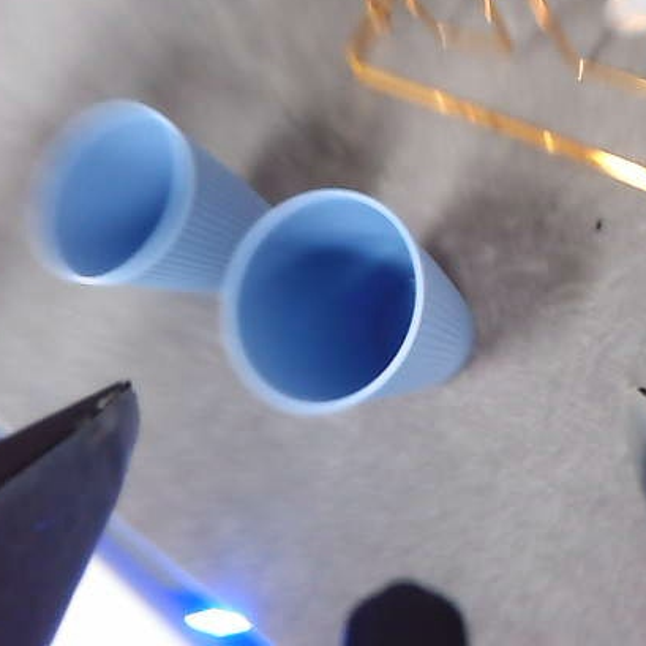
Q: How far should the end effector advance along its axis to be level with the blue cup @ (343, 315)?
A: About 19.7cm.
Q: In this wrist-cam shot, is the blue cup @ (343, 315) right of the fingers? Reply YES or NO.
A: NO
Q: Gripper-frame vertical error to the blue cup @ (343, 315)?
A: 7.5cm down.
